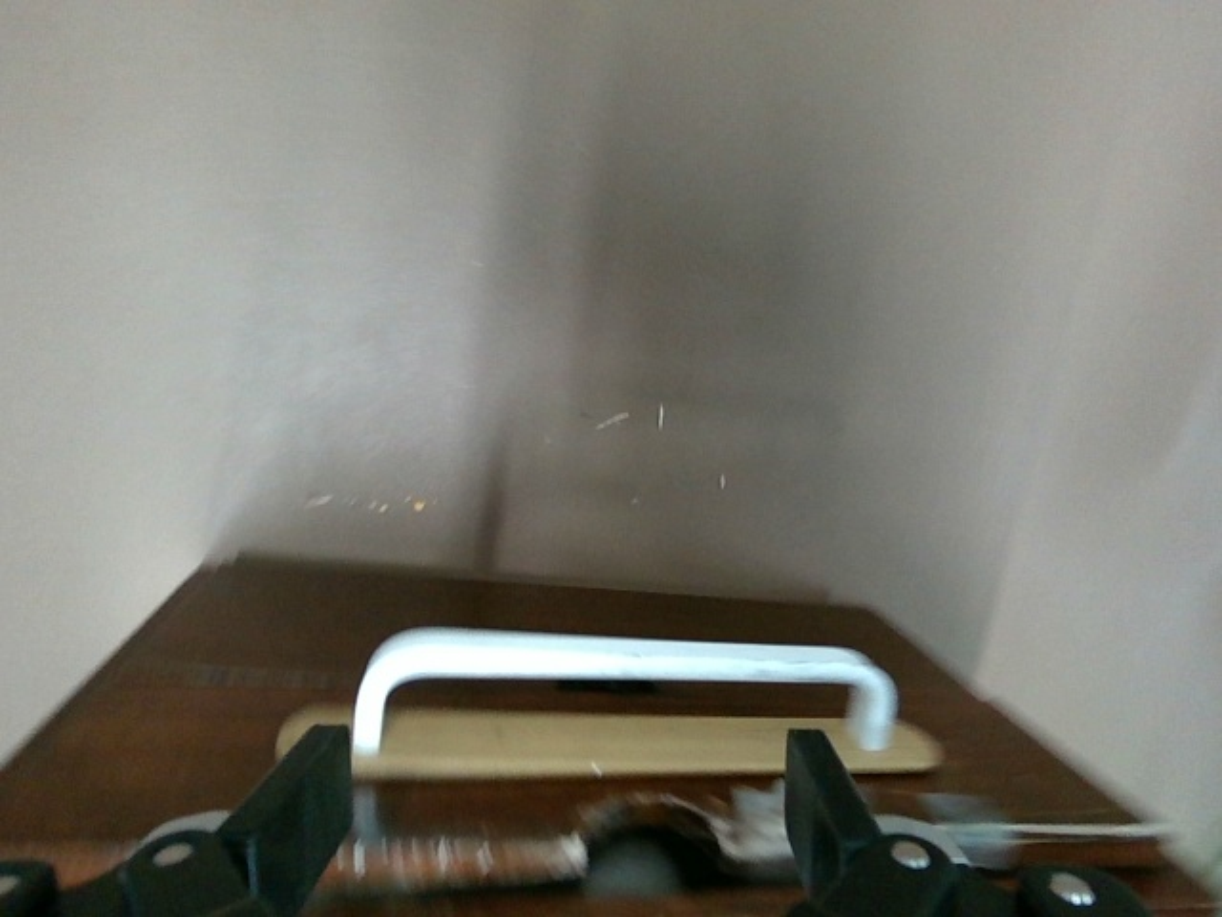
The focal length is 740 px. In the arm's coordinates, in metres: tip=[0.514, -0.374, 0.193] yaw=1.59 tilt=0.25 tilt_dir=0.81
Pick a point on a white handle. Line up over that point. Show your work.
White handle: pixel (621, 673)
Where the gripper would land: (548, 635)
Error right in the picture ≈ 0.021 m
Error up in the picture ≈ -0.013 m
Picture right, in the arm's axes = (cos(yaw), sin(yaw)) = (cos(1.59), sin(1.59)) = (-0.019, 1.000)
Picture up, in the arm's axes = (-sin(yaw), cos(yaw)) = (-1.000, -0.019)
Move = error right × picture right + error up × picture up = 0.021 × (-0.019, 1.000) + (-0.013) × (-1.000, -0.019) = (0.013, 0.021) m
Goal = tip + move = (0.514, -0.374) + (0.013, 0.021) = (0.527, -0.353) m
Distance to move = √(0.013² + 0.021²) = 0.025 m
Already lined up (within 0.02 m)? 0.025 ≥ 0.02, so no
